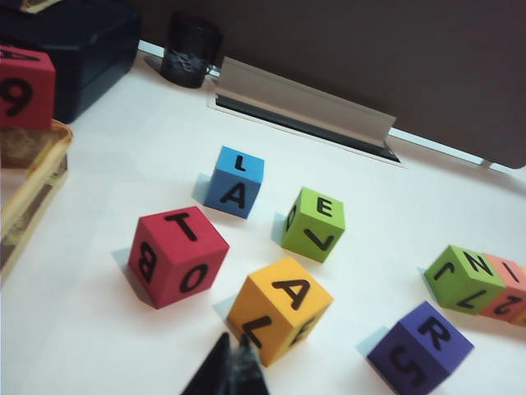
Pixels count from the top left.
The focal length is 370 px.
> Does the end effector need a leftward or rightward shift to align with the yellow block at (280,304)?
right
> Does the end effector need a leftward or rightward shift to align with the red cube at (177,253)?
left
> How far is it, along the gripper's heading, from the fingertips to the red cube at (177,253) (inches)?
5.8
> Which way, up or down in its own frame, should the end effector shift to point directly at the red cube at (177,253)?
down
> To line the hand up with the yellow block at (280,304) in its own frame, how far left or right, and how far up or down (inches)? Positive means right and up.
0.6, -4.5
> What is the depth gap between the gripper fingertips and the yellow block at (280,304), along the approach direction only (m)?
0.130
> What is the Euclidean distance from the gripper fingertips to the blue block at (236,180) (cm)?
29.4
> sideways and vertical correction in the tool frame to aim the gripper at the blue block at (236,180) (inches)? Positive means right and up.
-1.1, -3.5
